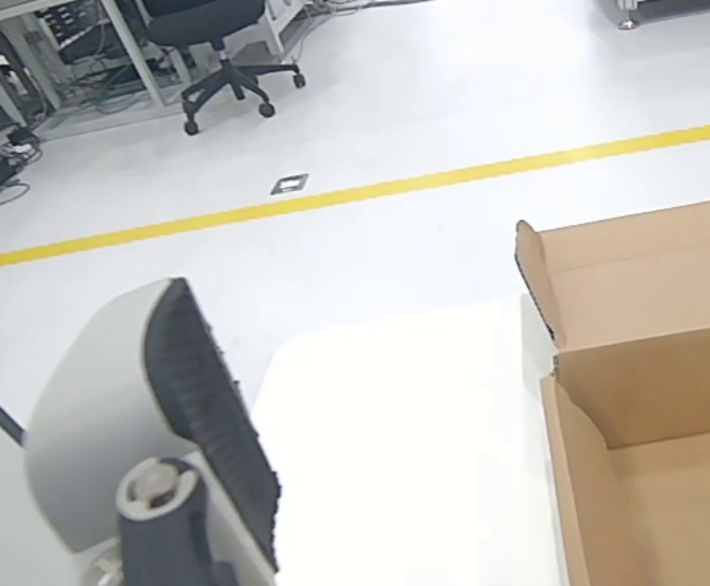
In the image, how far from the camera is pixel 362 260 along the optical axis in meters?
1.91

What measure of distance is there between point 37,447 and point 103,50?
4345 mm

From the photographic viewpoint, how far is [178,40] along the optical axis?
9.977 ft

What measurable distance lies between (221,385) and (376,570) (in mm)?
268

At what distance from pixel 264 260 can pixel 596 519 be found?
6.110ft

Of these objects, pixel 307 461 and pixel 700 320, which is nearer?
pixel 700 320

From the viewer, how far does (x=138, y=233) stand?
8.082 ft

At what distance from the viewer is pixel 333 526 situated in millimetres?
376

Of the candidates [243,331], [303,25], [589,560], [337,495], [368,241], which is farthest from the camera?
[303,25]

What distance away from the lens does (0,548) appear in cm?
57.6

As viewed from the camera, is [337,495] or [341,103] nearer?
[337,495]

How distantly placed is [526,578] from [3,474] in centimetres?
47.7

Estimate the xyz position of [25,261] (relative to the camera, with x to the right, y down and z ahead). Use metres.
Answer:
(-1.159, -0.110, 2.554)

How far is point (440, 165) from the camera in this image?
2.22 meters

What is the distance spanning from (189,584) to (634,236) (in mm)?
524

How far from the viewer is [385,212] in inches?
81.43

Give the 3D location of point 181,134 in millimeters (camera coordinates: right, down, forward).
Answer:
(-773, -717, 3134)

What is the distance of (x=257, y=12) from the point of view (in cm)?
304.6

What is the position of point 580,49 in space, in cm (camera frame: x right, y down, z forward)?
(98.6, -109.8, 269.8)

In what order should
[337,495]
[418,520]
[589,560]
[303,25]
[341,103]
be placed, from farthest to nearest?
[303,25]
[341,103]
[337,495]
[418,520]
[589,560]

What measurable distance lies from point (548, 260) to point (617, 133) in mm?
1753

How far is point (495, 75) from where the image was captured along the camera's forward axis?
2.72 m

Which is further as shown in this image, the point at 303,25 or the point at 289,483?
the point at 303,25
